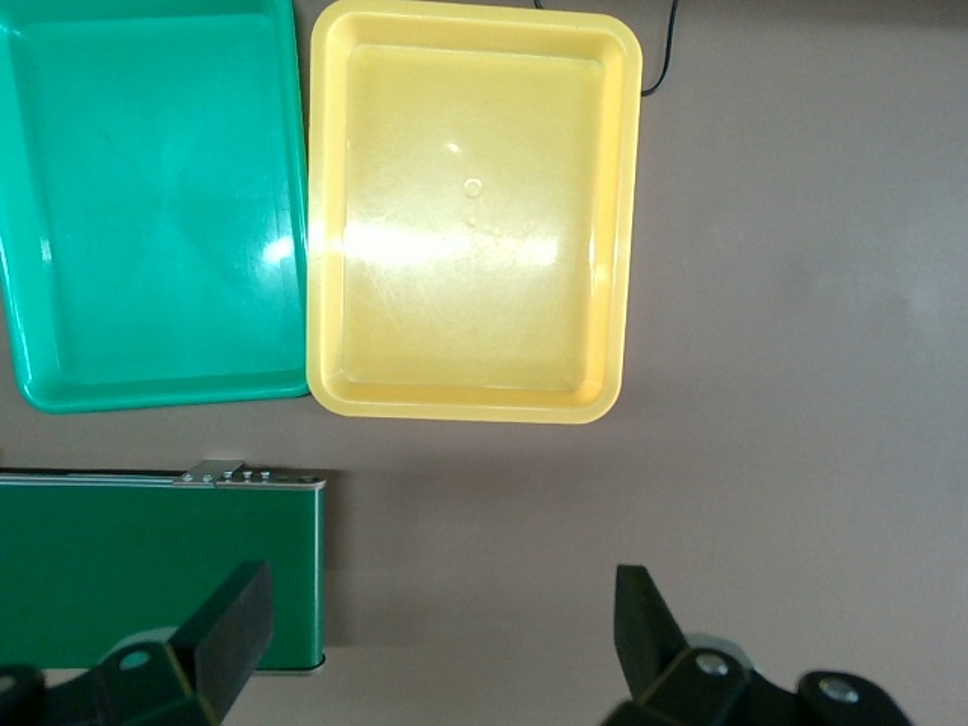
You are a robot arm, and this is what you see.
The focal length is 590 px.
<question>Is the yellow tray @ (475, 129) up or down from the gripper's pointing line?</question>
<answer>up</answer>
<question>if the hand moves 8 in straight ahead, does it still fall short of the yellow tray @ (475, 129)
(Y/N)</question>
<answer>Y</answer>
